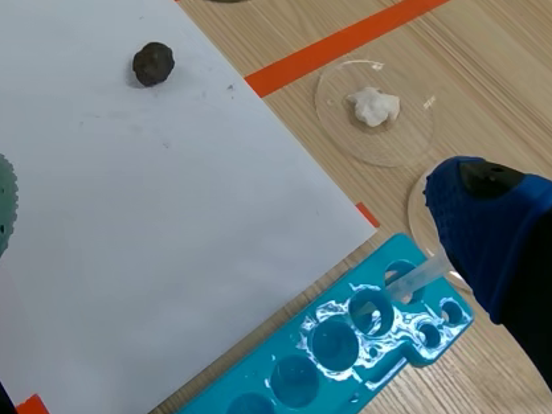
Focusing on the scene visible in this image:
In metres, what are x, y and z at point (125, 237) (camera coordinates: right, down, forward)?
(-0.084, 0.017, 0.288)

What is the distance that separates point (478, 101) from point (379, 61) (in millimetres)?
83

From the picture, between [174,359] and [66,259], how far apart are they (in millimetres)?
77

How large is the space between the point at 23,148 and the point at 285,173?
0.156 metres

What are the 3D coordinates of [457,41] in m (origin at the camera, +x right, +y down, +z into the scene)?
(0.150, -0.137, 0.418)

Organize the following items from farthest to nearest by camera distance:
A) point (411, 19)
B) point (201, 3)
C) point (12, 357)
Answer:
point (411, 19), point (201, 3), point (12, 357)

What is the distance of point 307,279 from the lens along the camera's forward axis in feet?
0.993

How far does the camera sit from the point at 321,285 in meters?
0.303

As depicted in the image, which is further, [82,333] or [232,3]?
[232,3]

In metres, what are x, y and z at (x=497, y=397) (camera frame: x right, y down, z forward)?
(0.124, 0.107, 0.299)

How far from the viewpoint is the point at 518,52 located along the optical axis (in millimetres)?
430

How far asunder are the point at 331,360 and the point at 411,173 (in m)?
0.174

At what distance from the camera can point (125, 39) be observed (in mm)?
343

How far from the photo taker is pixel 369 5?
413 millimetres

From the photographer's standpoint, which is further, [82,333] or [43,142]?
[43,142]

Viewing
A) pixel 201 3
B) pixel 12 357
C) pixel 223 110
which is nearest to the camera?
pixel 12 357

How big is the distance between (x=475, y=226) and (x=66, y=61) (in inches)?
11.88

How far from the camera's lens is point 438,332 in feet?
0.747

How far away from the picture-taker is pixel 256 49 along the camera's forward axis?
366 mm

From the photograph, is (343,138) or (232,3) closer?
(343,138)

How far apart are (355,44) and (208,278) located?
0.710 ft

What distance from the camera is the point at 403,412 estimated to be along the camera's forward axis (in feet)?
0.932

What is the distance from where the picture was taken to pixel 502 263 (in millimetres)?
94
